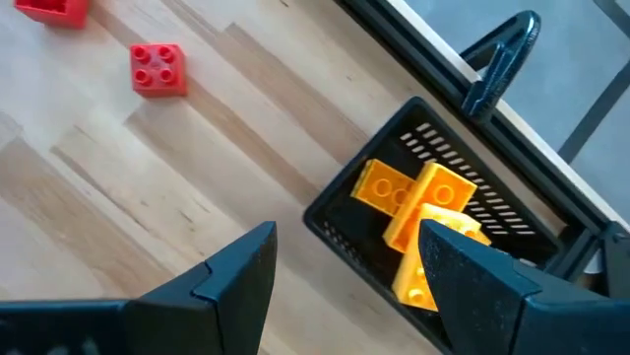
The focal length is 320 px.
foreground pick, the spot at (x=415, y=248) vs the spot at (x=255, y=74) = The spot at (x=415, y=248).
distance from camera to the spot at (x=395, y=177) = 24 centimetres.
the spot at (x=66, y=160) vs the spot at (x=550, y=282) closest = The spot at (x=550, y=282).
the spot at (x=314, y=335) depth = 25 centimetres.
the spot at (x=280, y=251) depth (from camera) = 25 centimetres.
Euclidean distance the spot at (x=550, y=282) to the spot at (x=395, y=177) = 18 centimetres.
